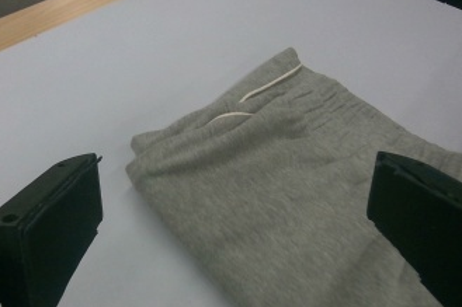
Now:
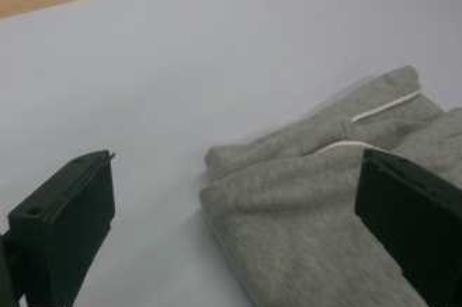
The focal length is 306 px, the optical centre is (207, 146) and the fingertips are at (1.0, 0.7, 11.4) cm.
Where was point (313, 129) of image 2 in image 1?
[206, 109]
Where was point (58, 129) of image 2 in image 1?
[22, 145]
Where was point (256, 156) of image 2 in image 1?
[162, 136]
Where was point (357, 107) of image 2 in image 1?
[249, 86]
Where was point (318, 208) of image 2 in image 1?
[210, 164]
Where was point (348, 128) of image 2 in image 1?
[229, 104]
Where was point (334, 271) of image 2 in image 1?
[223, 204]
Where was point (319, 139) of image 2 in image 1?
[209, 116]
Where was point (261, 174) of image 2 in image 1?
[163, 147]
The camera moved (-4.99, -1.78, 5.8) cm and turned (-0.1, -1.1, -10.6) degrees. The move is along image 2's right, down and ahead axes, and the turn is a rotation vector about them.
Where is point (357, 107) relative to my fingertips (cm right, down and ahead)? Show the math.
Match in image 1: (249, 86)
Lens distortion: small
Corrected for the turn = (249, 86) rotated by (0.1, 1.1, 10.6) degrees = (265, 95)
Parallax in x = 265 - 357 = -92 px
Pixels from centre = 265 - 207 = 58 px
Depth = (focal length * move right - pixels from centre * move ahead) / parallax = (306 * (-4.99) - 58 * 5.8) / (-92) = (-1526.94 - 336.4) / (-92) = -1863.34 / (-92) = 20.3 cm
Right of the camera = (x - centre x) * depth / focal length = (357 - 207) * 20.3 / 306 = 10.0 cm
Down from the camera = (y - centre y) * depth / focal length = (107 - 146) * 20.3 / 306 = -2.6 cm
From the fingertips = (right, down, depth) - fingertips = (10.0, -2.6, 20.3) - (1.0, 0.7, 11.4) = (9.0, -3.3, 8.9) cm
Would the fingertips close on that exact spot? no
